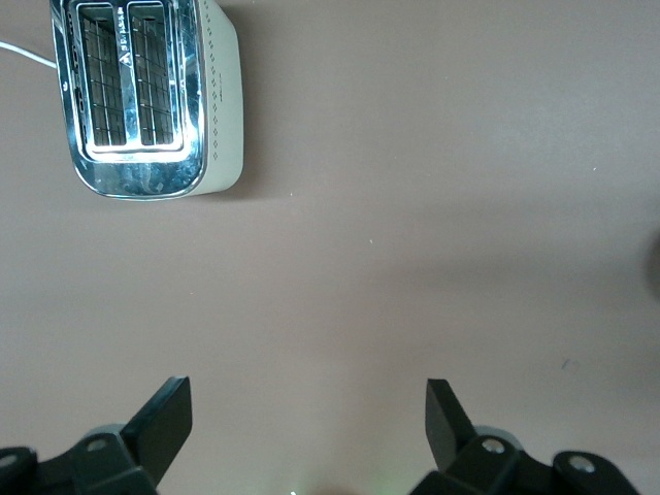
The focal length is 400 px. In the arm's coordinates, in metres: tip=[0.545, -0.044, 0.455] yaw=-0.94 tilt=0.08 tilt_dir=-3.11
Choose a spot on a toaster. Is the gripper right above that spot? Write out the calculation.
Toaster: pixel (150, 98)
Spot straight below the gripper: (340, 247)
Error right in the picture ≈ -0.202 m
Error up in the picture ≈ 0.191 m
Picture right, in the arm's axes = (cos(yaw), sin(yaw)) = (cos(-0.94), sin(-0.94)) = (0.590, -0.808)
Picture up, in the arm's axes = (-sin(yaw), cos(yaw)) = (0.808, 0.590)
Move = error right × picture right + error up × picture up = -0.202 × (0.590, -0.808) + 0.191 × (0.808, 0.590) = (0.035, 0.276) m
New position = tip + move = (0.545, -0.044) + (0.035, 0.276) = (0.580, 0.232) m
Length of the move = √(0.035² + 0.276²) = 0.278 m
Lined up (within 0.02 m)? 0.278 ≥ 0.02, so no
